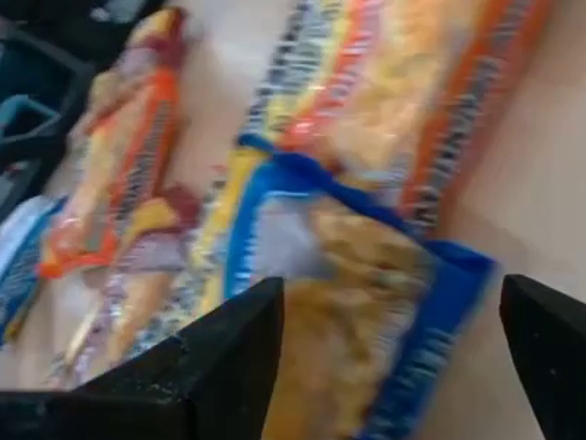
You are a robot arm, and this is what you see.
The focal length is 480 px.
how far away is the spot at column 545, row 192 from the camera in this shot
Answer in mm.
123 mm.
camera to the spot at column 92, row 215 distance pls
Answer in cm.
30.6 cm.
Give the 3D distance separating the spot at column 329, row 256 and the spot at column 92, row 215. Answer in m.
0.240 m.
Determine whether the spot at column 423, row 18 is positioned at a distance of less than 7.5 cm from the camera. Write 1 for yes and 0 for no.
0
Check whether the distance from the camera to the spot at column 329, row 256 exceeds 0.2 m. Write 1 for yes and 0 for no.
0
